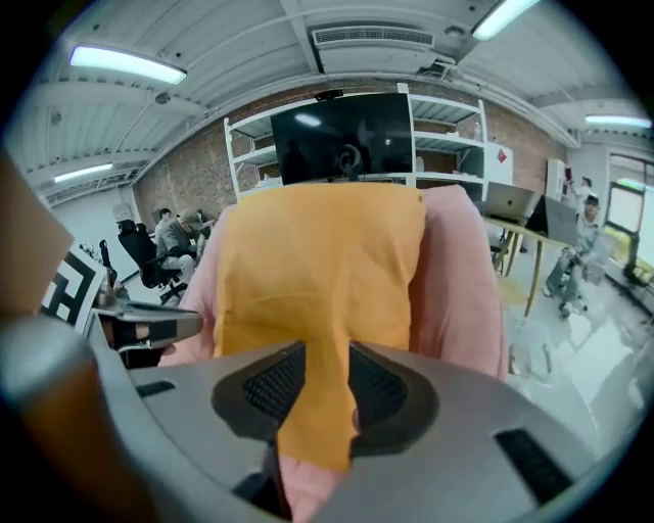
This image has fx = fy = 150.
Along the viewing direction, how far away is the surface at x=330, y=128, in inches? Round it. It's about 41 in away.
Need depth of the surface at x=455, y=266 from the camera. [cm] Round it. The depth is 19 cm.
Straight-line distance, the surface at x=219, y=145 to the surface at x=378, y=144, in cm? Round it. roughly 249 cm
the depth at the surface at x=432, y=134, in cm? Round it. The camera is 109 cm from the surface at x=432, y=134.
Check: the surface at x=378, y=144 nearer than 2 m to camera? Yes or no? yes
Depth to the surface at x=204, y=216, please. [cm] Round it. Maybe 237 cm.
